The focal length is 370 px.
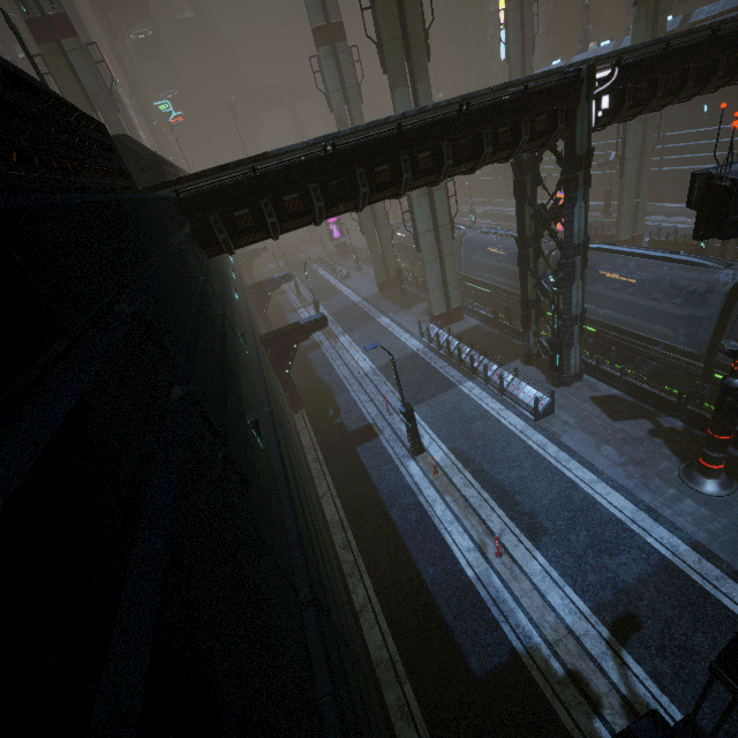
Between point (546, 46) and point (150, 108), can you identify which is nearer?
point (546, 46)

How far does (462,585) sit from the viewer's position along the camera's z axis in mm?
11086

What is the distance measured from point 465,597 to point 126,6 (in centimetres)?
8460

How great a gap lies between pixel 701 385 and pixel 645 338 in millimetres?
2643

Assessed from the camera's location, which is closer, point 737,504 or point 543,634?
point 543,634

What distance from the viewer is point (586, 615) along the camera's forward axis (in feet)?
31.8

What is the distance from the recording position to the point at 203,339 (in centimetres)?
561

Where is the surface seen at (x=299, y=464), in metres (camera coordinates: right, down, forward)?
(-2.32, 3.16, 12.27)

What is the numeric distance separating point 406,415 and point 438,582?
593 centimetres

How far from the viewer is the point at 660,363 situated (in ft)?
50.9

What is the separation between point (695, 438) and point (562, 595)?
26.3 ft

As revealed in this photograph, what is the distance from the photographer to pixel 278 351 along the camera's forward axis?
1923 cm

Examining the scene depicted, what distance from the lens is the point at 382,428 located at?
18141 millimetres

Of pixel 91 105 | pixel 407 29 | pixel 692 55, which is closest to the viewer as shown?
pixel 692 55

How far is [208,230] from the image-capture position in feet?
30.8

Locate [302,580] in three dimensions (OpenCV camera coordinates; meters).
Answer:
(-1.10, 3.51, 6.12)

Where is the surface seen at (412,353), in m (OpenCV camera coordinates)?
(2.76, -1.00, 23.59)

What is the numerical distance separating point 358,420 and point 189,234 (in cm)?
1224

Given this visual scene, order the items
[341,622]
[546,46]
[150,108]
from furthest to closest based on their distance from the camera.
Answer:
1. [150,108]
2. [546,46]
3. [341,622]

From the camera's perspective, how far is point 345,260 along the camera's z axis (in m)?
49.1

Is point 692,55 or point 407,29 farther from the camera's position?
point 407,29

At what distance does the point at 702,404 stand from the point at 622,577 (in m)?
8.03

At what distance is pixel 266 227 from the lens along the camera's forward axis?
405 inches
